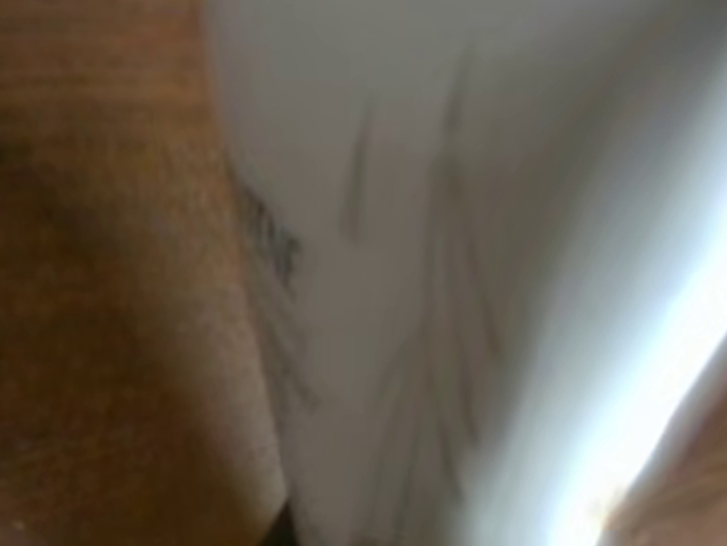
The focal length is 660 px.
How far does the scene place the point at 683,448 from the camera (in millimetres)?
265

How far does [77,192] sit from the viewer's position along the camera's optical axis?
0.139 meters

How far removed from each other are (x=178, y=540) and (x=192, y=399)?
32 mm

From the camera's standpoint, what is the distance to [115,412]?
144 mm

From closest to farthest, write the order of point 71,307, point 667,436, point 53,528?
point 53,528
point 71,307
point 667,436

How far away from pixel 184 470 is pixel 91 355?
34 mm

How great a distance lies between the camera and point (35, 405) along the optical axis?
5.35 inches

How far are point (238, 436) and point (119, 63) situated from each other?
0.292 feet

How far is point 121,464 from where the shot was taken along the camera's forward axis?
0.145 metres

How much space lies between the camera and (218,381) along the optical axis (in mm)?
156

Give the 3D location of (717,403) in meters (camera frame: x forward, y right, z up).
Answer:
(0.280, 0.156, -0.058)

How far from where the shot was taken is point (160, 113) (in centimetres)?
14.8

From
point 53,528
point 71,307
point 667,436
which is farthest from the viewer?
point 667,436

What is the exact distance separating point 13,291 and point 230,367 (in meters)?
0.049

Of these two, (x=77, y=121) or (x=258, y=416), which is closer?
(x=77, y=121)

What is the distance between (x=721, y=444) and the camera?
0.282m

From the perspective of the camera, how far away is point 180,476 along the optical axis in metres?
0.152

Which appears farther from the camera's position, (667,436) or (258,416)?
(667,436)

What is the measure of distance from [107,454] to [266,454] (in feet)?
0.122

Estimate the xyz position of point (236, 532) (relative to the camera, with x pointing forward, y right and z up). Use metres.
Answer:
(0.160, -0.030, -0.062)

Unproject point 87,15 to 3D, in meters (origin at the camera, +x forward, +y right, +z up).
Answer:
(0.140, -0.058, 0.055)
